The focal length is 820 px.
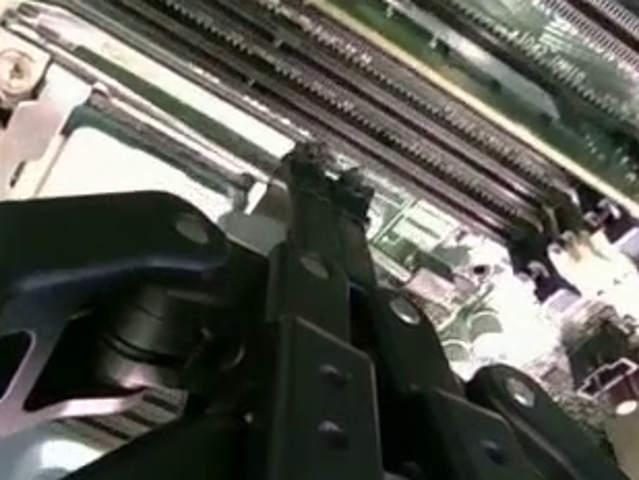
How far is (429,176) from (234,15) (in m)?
0.053

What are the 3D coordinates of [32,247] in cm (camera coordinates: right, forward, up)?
(-3.3, 9.1, -0.1)

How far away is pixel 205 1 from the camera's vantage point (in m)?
0.154

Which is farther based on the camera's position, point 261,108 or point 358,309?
point 261,108

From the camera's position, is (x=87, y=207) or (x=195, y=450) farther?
(x=87, y=207)

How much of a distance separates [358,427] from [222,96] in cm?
10.2

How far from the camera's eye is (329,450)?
7.9 centimetres

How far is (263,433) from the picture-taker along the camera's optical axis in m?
0.079

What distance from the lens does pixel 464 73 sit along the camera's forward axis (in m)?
0.139

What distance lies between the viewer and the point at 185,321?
107 mm

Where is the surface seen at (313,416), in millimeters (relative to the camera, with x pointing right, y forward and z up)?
(-1, 83, -18)

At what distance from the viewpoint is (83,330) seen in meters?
0.105

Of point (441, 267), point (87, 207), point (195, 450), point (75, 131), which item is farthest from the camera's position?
point (441, 267)

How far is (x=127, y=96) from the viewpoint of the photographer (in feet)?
0.549

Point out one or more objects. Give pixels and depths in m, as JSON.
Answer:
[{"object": "cover", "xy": [48, 110], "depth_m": 0.165}]

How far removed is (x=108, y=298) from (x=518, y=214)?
11.3cm

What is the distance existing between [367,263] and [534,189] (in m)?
0.063

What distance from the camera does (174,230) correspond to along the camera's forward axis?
109 millimetres
